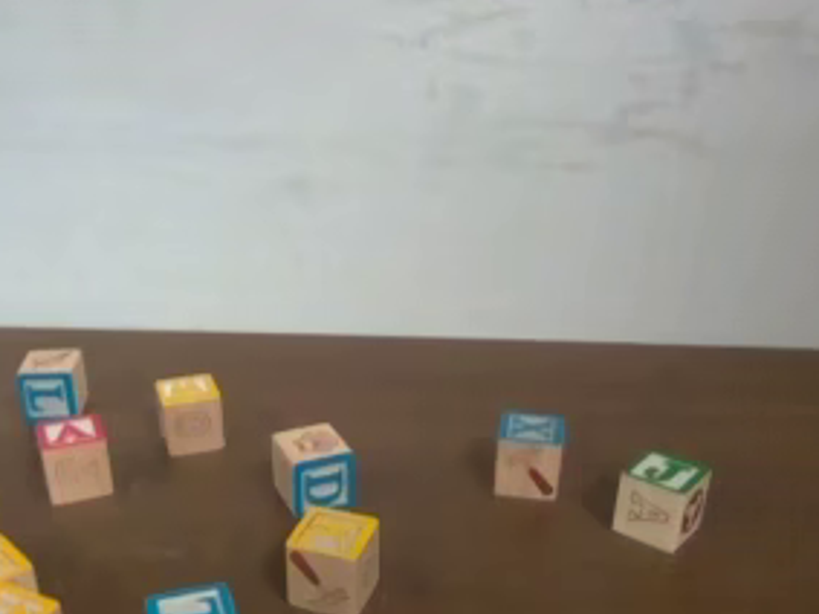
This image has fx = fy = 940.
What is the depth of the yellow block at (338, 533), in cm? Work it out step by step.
Actual size ≈ 2.8 cm
Edge pixels: (299, 527), (367, 538)
Apparent size = sqrt((367 - 299)^2 + (538 - 527)^2) = 69 px
Depth = focal length * actual size / apparent size = 940 * 2.8 / 69 = 38.1 cm
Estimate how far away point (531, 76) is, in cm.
55.9
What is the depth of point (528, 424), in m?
0.465
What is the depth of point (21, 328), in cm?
66.0
